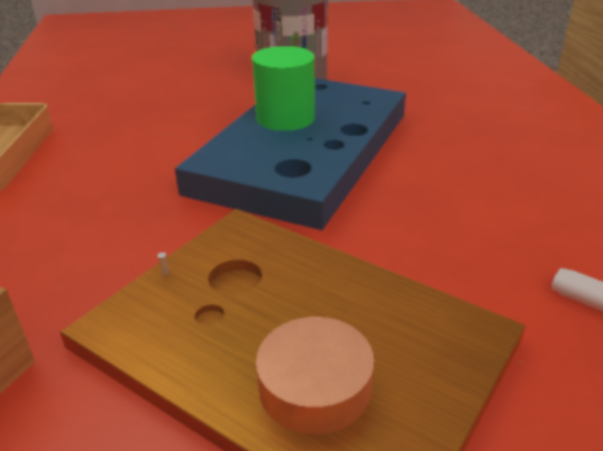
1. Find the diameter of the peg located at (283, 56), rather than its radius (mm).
44 millimetres
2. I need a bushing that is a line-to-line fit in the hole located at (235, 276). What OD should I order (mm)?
28 millimetres
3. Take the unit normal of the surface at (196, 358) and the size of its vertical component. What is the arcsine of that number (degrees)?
90 degrees
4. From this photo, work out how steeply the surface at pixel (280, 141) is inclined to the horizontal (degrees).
0 degrees
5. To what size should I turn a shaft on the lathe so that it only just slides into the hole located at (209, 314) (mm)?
14 millimetres
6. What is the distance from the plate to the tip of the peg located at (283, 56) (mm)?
47 millimetres
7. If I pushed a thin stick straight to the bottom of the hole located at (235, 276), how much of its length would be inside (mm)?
7 millimetres
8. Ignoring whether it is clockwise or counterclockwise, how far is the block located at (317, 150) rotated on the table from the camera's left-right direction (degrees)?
66 degrees
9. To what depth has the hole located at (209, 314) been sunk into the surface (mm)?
4 millimetres
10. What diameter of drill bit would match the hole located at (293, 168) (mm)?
24 millimetres
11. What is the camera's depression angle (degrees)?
35 degrees
